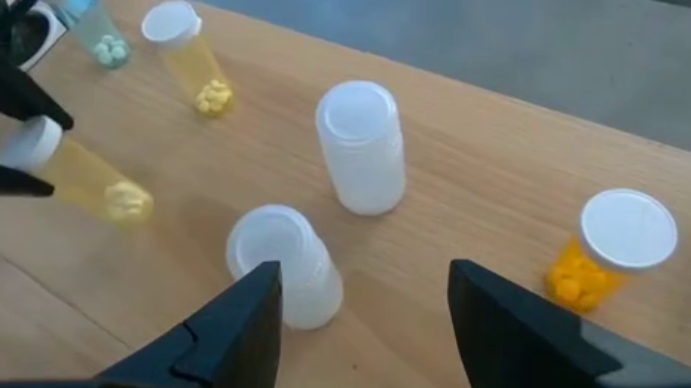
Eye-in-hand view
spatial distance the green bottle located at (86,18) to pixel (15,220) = 12.2 cm
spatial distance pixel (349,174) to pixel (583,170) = 11.1 cm
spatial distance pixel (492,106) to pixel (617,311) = 11.1 cm
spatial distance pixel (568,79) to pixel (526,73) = 11.8 cm
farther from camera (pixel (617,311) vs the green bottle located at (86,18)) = The green bottle located at (86,18)
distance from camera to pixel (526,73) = 147.1 cm
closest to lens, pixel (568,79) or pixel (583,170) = Pixel (583,170)
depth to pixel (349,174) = 19.9 cm
